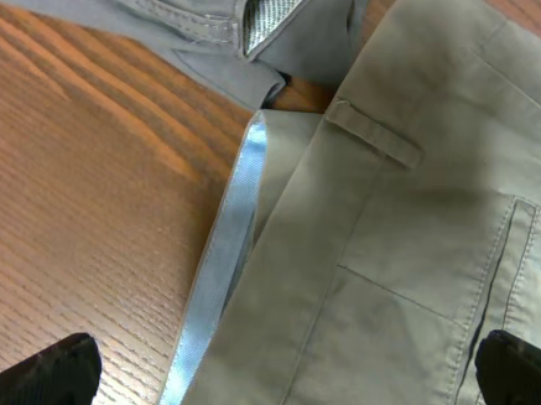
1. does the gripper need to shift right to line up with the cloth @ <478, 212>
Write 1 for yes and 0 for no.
1
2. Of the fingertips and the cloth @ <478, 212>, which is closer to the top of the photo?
the cloth @ <478, 212>
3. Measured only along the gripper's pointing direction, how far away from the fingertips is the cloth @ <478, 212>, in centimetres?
11.4
